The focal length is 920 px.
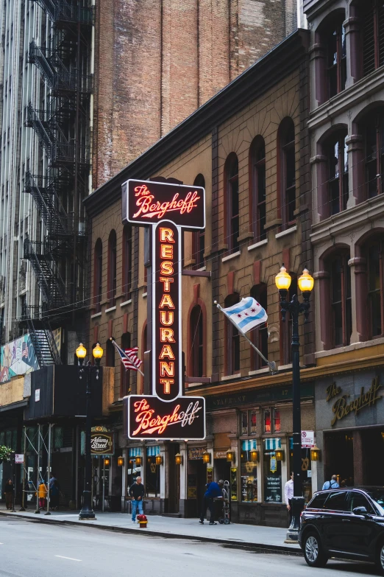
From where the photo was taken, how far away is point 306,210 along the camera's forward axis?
3006 centimetres

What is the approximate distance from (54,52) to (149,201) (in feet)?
75.0

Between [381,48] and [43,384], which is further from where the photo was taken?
[43,384]

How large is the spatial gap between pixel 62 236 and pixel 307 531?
106 feet

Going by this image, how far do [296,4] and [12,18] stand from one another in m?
24.6

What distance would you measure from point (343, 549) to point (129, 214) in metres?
20.1

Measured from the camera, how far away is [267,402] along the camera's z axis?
3158 centimetres

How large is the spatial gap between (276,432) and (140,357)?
12991mm

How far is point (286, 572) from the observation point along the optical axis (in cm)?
1720

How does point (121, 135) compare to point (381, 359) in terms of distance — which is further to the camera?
point (121, 135)

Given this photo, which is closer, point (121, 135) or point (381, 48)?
point (381, 48)

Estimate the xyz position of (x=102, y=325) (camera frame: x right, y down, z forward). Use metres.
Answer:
(-4.63, 1.90, 47.56)

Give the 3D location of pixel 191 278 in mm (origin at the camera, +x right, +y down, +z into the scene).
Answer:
(-15, -428, 38188)

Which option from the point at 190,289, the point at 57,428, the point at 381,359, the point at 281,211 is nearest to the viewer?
the point at 381,359

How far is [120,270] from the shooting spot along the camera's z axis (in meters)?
45.5

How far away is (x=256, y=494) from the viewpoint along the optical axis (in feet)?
105

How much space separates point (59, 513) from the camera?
42625 millimetres

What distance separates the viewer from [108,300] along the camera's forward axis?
46719mm

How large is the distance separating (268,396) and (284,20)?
107 ft

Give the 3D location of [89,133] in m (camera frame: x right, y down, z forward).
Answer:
(-5.83, -8.78, 52.22)

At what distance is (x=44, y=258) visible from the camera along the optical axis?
52781mm

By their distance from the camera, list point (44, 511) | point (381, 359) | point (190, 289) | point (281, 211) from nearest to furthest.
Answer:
point (381, 359) → point (281, 211) → point (190, 289) → point (44, 511)

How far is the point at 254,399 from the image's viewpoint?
3241 cm
